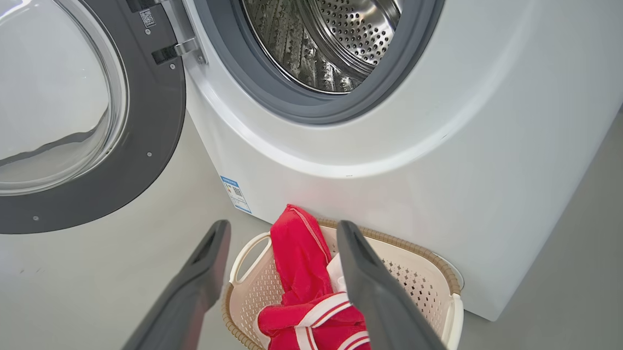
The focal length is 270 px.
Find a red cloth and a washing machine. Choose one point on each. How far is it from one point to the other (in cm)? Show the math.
Red cloth: at (298, 322), depth ≈ 37.4 cm
Washing machine: at (402, 109), depth ≈ 30.3 cm
Offset in the image plane ≈ 29.5 cm
Depth offset = 37.4 − 30.3 = 7.1 cm
Distance = √(offset in the image plane² + depth offset²) = √(29.5² + 7.1²) = 30.3 cm
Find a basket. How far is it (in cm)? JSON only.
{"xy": [419, 268], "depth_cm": 39.0}
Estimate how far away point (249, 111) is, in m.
0.480
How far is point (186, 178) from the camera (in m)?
1.032
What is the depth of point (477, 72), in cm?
23.2
